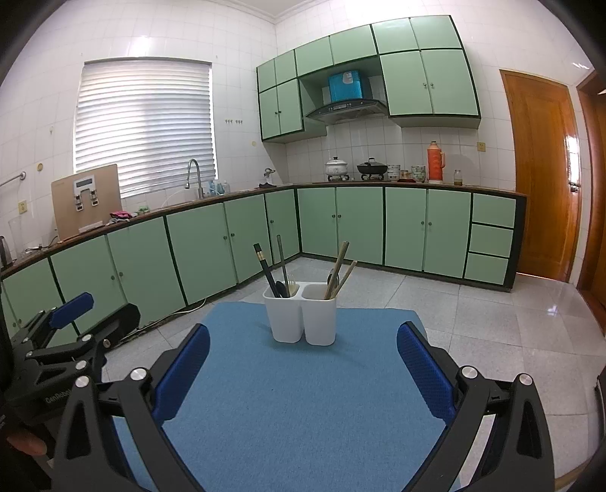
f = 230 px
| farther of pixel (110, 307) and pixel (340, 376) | pixel (110, 307) |
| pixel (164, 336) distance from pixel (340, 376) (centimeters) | 135.4 |
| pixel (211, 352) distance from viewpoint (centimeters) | 47.3 |
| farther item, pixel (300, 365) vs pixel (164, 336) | pixel (164, 336) |
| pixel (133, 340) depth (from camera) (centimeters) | 120.8 |
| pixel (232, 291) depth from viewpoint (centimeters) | 188.6 |
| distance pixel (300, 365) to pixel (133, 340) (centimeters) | 144.0 |
